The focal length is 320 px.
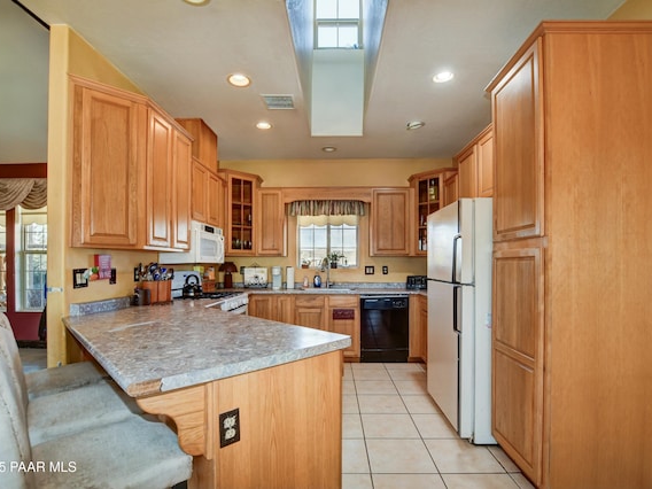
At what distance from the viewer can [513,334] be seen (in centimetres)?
184

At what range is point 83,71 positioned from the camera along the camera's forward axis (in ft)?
7.02

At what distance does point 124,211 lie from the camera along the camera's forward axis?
2.19 meters

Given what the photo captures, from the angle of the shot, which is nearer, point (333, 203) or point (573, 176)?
point (573, 176)

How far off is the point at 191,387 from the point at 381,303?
3189 millimetres

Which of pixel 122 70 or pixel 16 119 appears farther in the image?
pixel 16 119

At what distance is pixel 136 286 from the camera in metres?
2.78

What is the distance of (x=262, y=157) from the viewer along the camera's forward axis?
15.3 ft

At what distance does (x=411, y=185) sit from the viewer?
4482 mm

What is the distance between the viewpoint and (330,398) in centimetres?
136

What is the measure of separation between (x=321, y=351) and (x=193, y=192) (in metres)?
2.53

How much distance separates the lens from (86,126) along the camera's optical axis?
80.5 inches

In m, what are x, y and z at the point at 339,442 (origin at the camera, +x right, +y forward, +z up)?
(0.06, 1.38, -0.84)

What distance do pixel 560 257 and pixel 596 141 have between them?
58 cm

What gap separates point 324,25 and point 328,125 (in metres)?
1.05

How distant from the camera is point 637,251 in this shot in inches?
59.7

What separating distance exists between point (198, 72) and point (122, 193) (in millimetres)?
1107

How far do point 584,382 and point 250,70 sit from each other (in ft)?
9.41

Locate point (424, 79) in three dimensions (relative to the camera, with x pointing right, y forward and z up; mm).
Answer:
(781, 2554, 1305)

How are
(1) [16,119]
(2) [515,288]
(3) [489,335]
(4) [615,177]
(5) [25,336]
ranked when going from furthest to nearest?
(5) [25,336], (1) [16,119], (3) [489,335], (2) [515,288], (4) [615,177]

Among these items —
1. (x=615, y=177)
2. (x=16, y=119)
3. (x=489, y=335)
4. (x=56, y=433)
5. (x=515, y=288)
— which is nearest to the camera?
(x=56, y=433)

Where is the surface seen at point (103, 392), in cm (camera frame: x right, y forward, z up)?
(-102, 152, -68)

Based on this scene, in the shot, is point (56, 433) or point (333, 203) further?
point (333, 203)
